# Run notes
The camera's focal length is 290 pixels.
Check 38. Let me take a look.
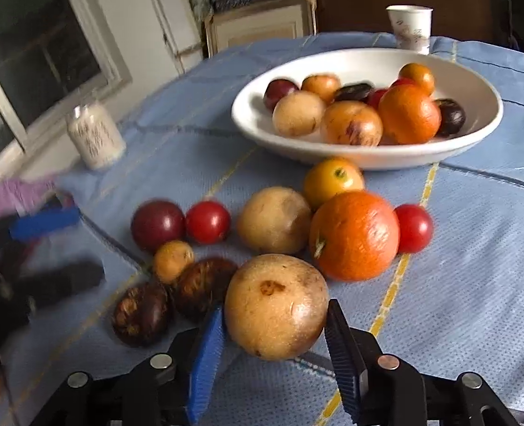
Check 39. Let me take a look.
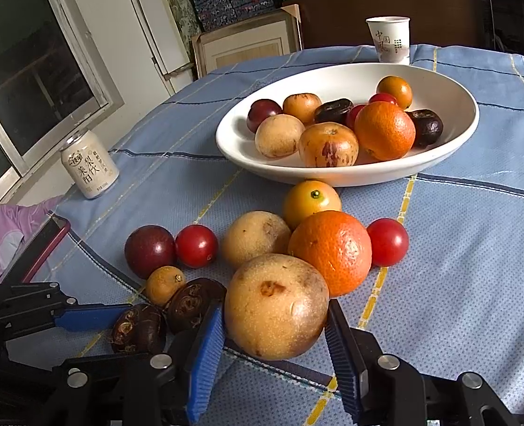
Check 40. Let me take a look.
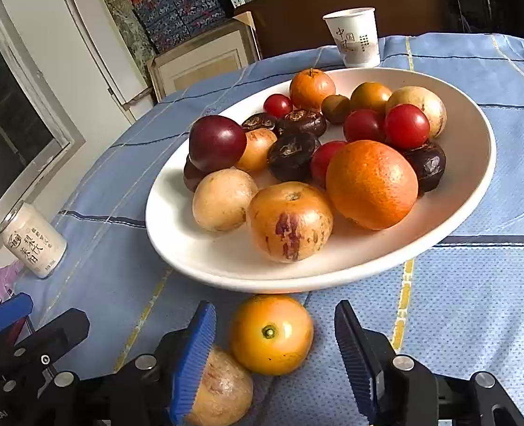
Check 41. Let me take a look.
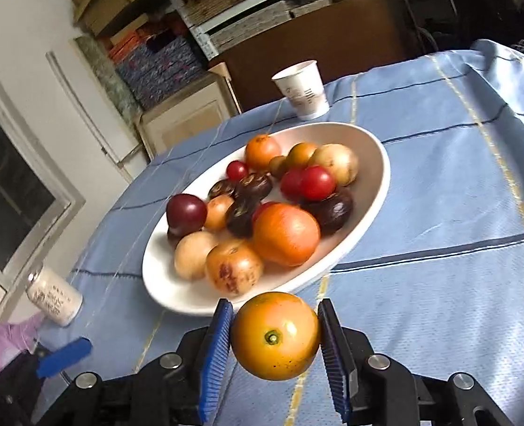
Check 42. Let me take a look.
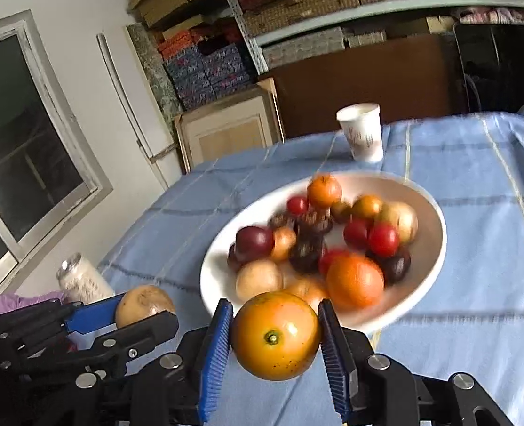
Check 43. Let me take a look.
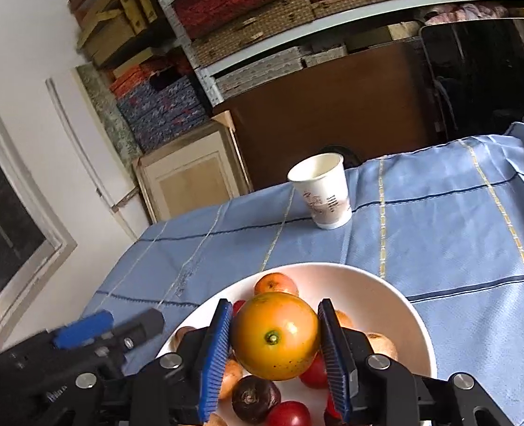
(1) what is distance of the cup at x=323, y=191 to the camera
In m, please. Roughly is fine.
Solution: 0.35
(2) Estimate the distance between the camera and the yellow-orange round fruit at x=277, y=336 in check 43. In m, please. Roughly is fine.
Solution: 0.10
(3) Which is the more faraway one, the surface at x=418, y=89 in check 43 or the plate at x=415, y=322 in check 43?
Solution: surface at x=418, y=89 in check 43
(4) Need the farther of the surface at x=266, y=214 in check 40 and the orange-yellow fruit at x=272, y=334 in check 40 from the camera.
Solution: surface at x=266, y=214 in check 40
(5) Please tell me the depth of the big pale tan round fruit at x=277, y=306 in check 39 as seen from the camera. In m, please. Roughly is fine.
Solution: 0.10
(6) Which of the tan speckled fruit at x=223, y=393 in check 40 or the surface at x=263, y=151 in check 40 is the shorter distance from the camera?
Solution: tan speckled fruit at x=223, y=393 in check 40
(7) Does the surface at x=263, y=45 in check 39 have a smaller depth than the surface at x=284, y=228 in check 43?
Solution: no
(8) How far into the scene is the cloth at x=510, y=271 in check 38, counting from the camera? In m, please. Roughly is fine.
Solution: 0.12
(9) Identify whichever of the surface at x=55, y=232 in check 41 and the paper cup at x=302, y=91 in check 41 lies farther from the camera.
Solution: surface at x=55, y=232 in check 41
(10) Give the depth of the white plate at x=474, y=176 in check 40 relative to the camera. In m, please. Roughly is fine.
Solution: 0.12
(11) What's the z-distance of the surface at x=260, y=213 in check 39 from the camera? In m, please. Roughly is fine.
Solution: 0.18
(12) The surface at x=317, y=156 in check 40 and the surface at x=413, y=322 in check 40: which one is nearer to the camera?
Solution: surface at x=413, y=322 in check 40
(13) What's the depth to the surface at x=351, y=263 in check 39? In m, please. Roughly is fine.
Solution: 0.13
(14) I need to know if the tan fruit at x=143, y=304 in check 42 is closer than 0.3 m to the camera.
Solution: yes
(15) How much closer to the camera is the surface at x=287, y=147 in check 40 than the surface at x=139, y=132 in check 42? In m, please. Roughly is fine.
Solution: 1.29
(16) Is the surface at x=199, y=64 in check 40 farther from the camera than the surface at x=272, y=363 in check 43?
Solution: yes
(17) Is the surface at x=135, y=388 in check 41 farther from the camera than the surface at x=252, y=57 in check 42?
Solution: no
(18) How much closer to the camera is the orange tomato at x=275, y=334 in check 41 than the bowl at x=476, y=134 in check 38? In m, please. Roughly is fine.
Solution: 0.05
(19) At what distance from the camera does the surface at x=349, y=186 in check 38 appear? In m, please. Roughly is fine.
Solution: 0.15
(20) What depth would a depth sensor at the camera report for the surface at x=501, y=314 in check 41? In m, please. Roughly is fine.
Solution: 0.12
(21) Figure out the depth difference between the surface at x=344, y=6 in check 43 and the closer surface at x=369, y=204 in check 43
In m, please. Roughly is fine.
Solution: 0.48
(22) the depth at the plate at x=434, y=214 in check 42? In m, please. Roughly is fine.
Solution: 0.25
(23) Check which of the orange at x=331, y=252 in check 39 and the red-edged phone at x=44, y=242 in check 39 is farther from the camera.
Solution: red-edged phone
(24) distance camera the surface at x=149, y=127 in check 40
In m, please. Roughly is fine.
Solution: 0.52
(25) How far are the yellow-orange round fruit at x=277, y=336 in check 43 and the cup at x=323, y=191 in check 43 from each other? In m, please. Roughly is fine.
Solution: 0.27
